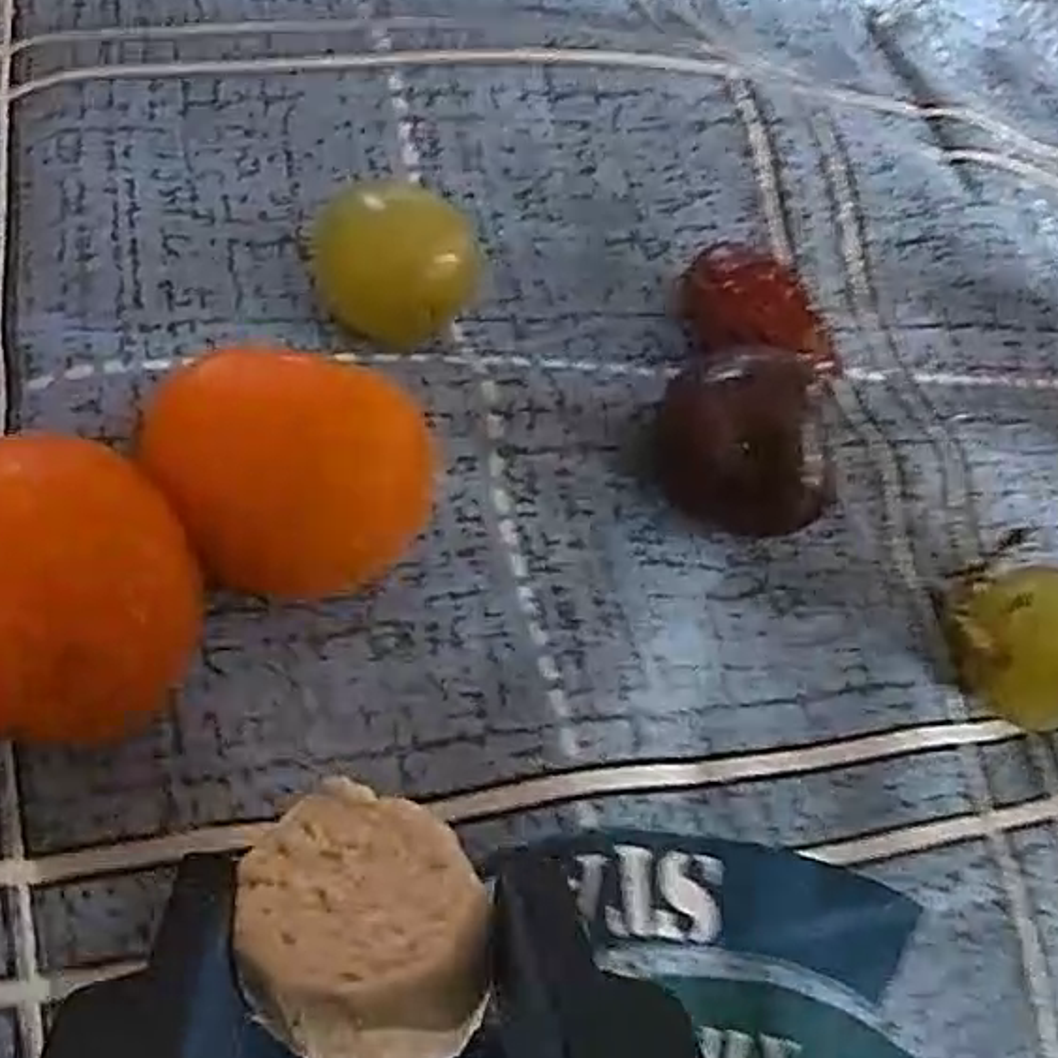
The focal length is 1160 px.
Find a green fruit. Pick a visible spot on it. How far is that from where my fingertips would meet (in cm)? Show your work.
Where the fingertips would meet: pixel (366, 892), depth: about 13.1 cm
Green fruit: pixel (399, 260), depth: about 16.5 cm
Forward = object depth - fingertip depth = 16.5 - 13.1 = 3.4 cm
Right of the fingertips: about 0.5 cm
Down from the fingertips: about -8.3 cm
Total distance = sqrt(forward^2 + right^2 + down^2) = sqrt(3.4^2 + 0.5^2 + (-8.3)^2) = 9.0 cm
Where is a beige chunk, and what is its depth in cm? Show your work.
Pixel: (356, 897)
Edge pixels: (235, 930), (485, 930)
Size in pixels = 485 - 235 = 250 px
Physical size: about 2.4 cm
Depth = focal length * physical size / size in pixels = 1160 * 2.4 / 250 = 11.1 cm
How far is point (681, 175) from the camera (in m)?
0.203
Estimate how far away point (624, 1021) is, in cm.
9.0
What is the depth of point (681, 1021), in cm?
9.0
